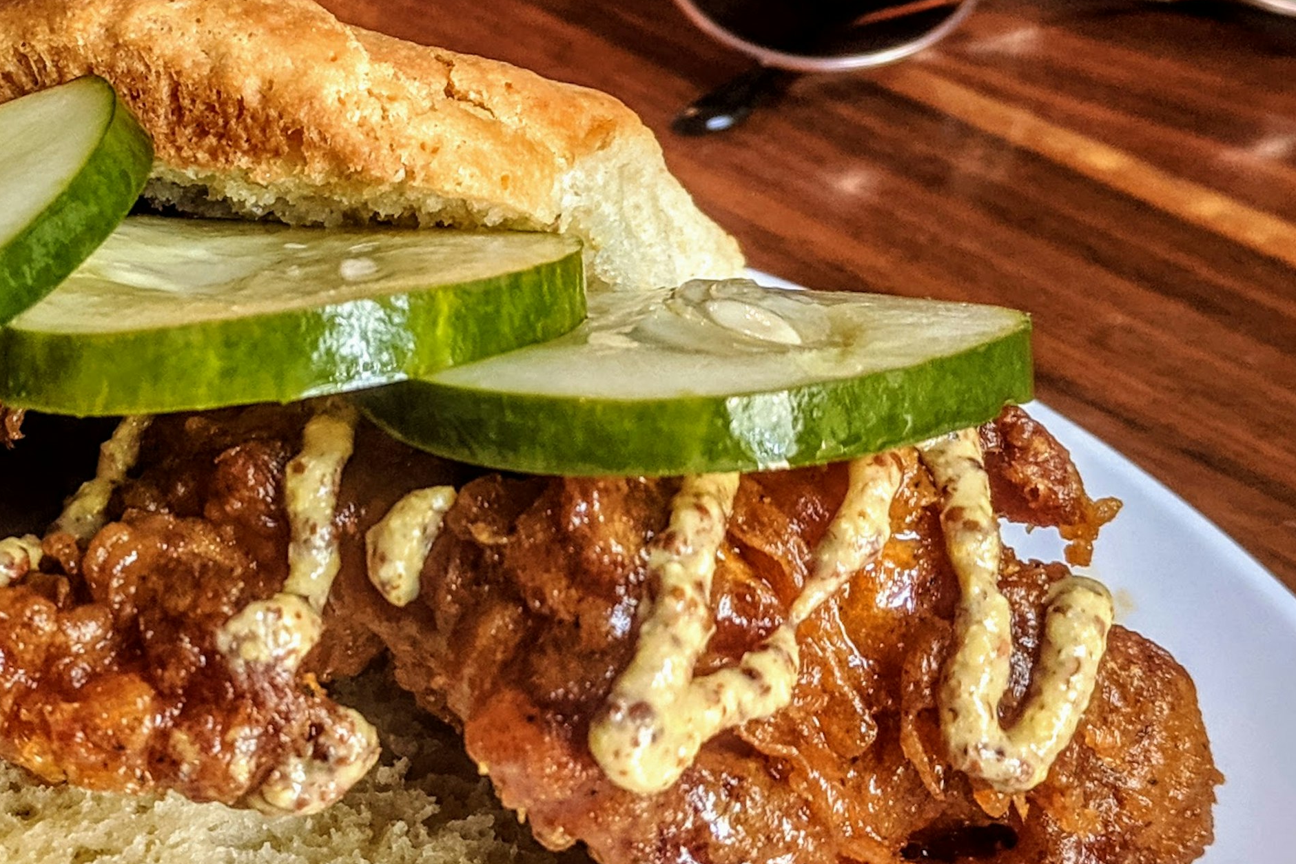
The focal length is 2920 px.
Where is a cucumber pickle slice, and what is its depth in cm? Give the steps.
Pixel: (720, 381)
Endpoints: (366, 413), (1027, 355)
Apparent size = sqrt((1027 - 366)^2 + (413 - 355)^2) = 664 px
Actual size: about 6.5 cm
Depth = focal length * actual size / apparent size = 2920 * 6.5 / 664 = 28.6 cm
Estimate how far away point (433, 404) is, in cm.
29.0
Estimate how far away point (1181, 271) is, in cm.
40.7
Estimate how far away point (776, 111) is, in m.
0.439
